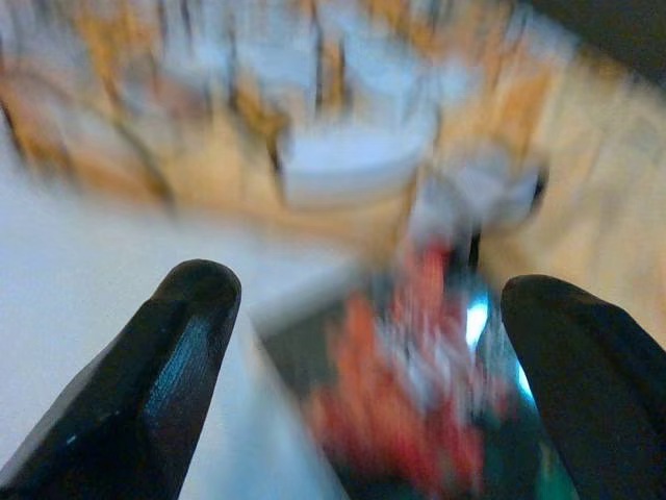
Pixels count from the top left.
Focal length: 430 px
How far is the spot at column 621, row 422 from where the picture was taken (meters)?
0.064 m

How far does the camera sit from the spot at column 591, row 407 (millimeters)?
70 mm

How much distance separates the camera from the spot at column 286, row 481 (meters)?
0.188 m

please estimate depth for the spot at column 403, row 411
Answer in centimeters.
20.7 cm

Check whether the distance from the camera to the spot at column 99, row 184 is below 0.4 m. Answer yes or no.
Yes

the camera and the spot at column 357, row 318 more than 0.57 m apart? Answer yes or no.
No

